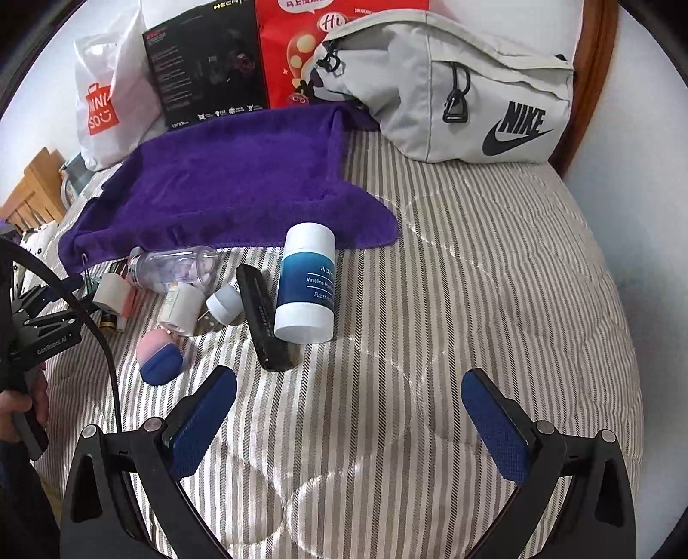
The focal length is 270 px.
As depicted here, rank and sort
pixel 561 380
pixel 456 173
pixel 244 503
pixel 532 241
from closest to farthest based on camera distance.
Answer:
pixel 244 503 < pixel 561 380 < pixel 532 241 < pixel 456 173

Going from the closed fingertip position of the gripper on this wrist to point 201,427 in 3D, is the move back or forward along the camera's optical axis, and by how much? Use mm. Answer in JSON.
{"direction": "back", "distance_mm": 57}

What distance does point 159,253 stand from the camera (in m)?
0.17

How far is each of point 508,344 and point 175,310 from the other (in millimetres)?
239

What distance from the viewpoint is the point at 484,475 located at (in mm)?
123

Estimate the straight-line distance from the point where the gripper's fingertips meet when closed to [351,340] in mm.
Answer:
42

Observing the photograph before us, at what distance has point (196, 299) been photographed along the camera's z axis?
167mm

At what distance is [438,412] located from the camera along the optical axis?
0.480 ft

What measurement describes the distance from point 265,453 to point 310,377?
0.187 ft

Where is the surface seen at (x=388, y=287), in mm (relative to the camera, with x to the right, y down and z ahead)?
(28, -4, 190)

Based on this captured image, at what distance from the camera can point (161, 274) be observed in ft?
0.55

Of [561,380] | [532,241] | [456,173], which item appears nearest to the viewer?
[561,380]

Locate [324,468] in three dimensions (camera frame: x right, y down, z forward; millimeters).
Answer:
(-15, 103, 130)

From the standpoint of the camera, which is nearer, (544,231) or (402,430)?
(402,430)

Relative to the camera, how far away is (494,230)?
221 millimetres

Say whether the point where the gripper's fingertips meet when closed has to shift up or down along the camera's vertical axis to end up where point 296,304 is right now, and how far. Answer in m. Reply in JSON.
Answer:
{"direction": "up", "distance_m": 0.030}

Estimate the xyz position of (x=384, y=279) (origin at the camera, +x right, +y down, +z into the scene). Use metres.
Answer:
(0.026, -0.010, 0.193)

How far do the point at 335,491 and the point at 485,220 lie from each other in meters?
0.26

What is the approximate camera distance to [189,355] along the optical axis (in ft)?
0.53

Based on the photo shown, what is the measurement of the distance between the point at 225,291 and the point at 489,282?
0.657 ft

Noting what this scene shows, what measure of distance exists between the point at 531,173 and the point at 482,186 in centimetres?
12.5

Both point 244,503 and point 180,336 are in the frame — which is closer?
point 244,503

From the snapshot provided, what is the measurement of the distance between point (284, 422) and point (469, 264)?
0.18 meters

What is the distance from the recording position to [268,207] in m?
0.18

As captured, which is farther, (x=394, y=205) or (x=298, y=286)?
(x=394, y=205)

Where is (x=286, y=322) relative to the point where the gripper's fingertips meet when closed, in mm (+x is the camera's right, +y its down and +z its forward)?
(-36, -20, 15)

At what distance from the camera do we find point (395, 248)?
0.21m
